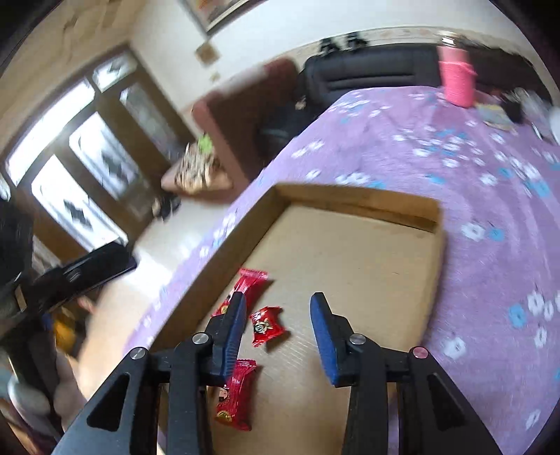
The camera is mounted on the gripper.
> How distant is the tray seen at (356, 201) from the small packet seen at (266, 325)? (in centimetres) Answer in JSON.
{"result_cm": 15.0}
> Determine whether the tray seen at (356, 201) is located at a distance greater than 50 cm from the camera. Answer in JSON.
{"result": false}
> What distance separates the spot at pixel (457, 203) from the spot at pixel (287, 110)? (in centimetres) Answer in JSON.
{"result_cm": 145.4}
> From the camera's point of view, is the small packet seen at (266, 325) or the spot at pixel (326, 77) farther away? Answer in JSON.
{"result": "spot at pixel (326, 77)"}
